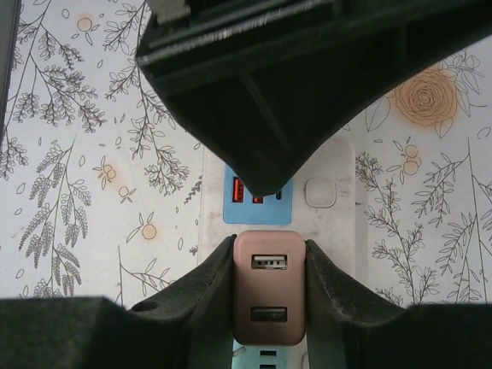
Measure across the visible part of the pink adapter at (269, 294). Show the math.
Physical size: about 3.9 cm
Edge pixels: (269, 231), (269, 345)
Size in pixels = 345 - 231 = 114 px
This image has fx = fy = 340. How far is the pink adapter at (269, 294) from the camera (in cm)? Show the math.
Distance from the camera = focal length * physical size / size in pixels = 340 * 3.9 / 114 = 11.6 cm
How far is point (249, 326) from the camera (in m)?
0.11
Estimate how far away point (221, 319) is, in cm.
8.4
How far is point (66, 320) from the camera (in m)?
0.03
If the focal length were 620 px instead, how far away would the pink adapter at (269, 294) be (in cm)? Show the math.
Distance from the camera = focal length * physical size / size in pixels = 620 * 3.9 / 114 = 21.2 cm
